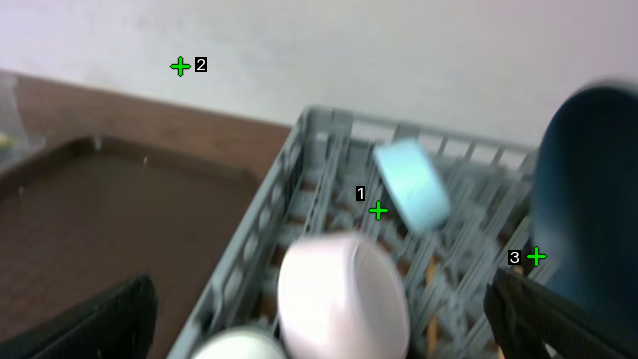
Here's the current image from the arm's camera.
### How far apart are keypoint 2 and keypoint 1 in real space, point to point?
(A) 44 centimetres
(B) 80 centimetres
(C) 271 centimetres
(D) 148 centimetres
(A)

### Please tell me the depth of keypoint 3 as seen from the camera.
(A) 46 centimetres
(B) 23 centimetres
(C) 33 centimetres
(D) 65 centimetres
(C)

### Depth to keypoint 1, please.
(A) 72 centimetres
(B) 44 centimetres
(B)

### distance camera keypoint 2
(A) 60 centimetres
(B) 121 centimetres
(A)

